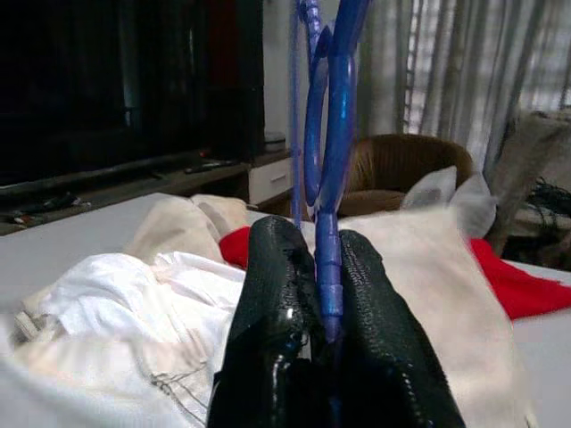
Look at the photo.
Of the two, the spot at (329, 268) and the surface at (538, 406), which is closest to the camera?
the spot at (329, 268)
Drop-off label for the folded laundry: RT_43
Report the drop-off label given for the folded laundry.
The drop-off label for the folded laundry is RT_43.
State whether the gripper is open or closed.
The gripper is closed, with its black fingers pinched together.
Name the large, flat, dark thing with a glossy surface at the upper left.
A television
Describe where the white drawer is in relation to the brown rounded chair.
The white drawer is next to the brown rounded chair, on its left.
